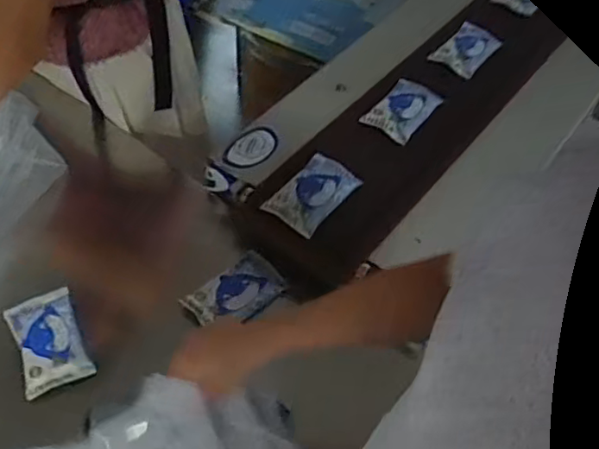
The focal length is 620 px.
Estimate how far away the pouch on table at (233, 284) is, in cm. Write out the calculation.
Edge pixels: (197, 323), (274, 268)
Actual size ≈ 14.0 cm
Apparent size = √((274 − 197)² + (323 − 268)²) = 95 px
Depth = focal length × actual size ÷ apparent size = 620 × 14.0 ÷ 95 = 91.4 cm
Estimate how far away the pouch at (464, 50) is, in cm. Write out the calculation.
Edge pixels: (426, 58), (502, 43)
Actual size ≈ 14.8 cm
Apparent size = √((502 − 426)² + (58 − 43)²) = 77 px
Depth = focal length × actual size ÷ apparent size = 620 × 14.8 ÷ 77 = 119.2 cm
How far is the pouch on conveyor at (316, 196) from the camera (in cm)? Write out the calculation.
Edge pixels: (341, 163), (284, 222)
Actual size ≈ 12.4 cm
Apparent size = √((341 − 284)² + (222 − 163)²) = 82 px
Depth = focal length × actual size ÷ apparent size = 620 × 12.4 ÷ 82 = 93.8 cm
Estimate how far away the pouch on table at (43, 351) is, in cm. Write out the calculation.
Edge pixels: (30, 298), (62, 385)
Actual size ≈ 12.7 cm
Apparent size = √((62 − 30)² + (385 − 298)²) = 93 px
Depth = focal length × actual size ÷ apparent size = 620 × 12.7 ÷ 93 = 84.7 cm
